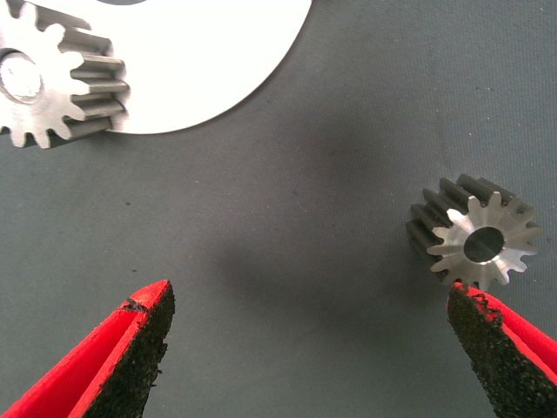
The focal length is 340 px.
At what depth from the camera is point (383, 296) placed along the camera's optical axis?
0.530ft

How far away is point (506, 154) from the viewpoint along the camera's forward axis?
14.0 centimetres

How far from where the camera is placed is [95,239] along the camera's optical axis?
15.3 cm

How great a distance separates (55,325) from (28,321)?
0.014 m

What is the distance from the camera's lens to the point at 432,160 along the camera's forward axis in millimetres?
141

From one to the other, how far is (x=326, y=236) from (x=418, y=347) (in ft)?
0.259

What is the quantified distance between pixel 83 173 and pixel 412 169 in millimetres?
141

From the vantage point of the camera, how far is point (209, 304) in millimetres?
165

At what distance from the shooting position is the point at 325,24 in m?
0.123

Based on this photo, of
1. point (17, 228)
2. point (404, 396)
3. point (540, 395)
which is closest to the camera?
point (540, 395)

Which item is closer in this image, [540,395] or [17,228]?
[540,395]

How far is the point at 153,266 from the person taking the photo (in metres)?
0.157

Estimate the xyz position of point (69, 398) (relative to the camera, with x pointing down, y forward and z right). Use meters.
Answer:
(0.037, 0.063, -0.041)

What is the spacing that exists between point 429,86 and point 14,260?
0.663ft

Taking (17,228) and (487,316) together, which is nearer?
(487,316)

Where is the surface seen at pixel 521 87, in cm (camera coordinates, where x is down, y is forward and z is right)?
(-4.6, 13.1, 9.4)

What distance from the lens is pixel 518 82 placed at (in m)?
0.130

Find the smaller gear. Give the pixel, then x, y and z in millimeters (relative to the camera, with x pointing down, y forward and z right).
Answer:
[474, 239], at (13, 127, 73)
